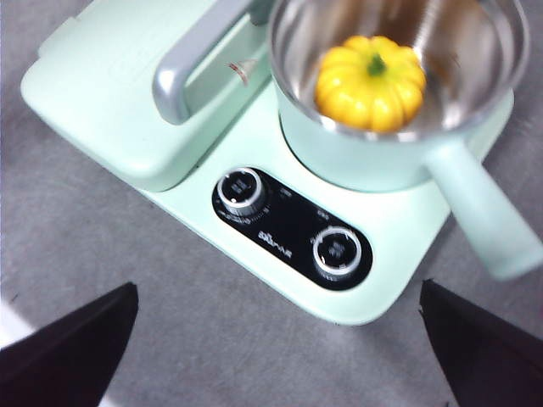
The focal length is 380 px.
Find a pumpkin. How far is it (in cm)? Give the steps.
Pixel: (371, 82)
Opposite edges: (319, 73), (422, 92)
Apparent span = √((422 - 319)² + (92 - 73)²) = 105 px
Physical span ≈ 7.2 cm
Distance = focal length · physical span / apparent span = 380 · 7.2 / 105 = 26.1 cm
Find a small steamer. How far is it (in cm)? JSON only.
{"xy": [356, 157], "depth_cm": 24.1}
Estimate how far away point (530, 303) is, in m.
0.305
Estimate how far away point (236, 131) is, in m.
0.321
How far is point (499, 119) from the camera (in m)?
0.304
